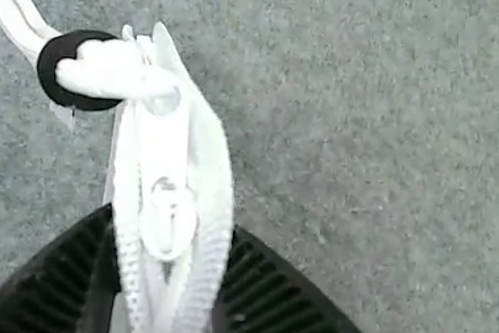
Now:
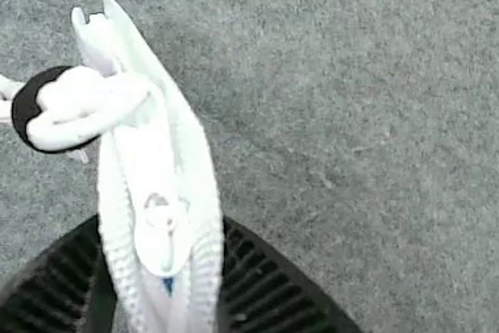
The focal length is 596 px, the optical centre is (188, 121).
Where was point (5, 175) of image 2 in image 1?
[11, 177]
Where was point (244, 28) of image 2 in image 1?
[267, 72]
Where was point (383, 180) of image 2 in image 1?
[374, 244]
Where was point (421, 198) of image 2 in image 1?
[407, 267]
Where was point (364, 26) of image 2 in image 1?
[382, 91]
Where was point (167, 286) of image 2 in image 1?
moved
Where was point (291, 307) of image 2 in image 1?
on the gripper
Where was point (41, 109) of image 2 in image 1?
moved
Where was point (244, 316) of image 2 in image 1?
on the gripper
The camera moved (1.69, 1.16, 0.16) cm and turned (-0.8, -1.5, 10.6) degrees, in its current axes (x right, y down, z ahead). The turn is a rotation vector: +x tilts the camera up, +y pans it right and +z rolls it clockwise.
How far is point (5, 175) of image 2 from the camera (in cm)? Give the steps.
Same point in image 1: (11, 177)
Lens distortion: small
Without the rotation = (11, 177) rotated by (0.8, 1.5, -10.6) degrees = (40, 198)
Parallax in x = 40 - 5 = 35 px
Pixels from centre = 40 - 188 = -148 px
Depth = (focal length * move right - pixels from centre * move ahead) / parallax = (596 * 1.69 - (-148) * 0.16) / 35 = (1007.24 - (-23.68)) / 35 = 1030.92 / 35 = 29.5 cm
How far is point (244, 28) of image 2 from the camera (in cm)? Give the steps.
Same point in image 1: (267, 72)
Lens distortion: small
Without the rotation = (267, 72) rotated by (0.8, 1.5, -10.6) degrees = (272, 48)
Parallax in x = 272 - 244 = 28 px
Pixels from centre = 272 - 188 = 84 px
Depth = (focal length * move right - pixels from centre * move ahead) / parallax = (596 * 1.69 - 84 * 0.16) / 28 = (1007.24 - 13.44) / 28 = 993.8 / 28 = 35.5 cm
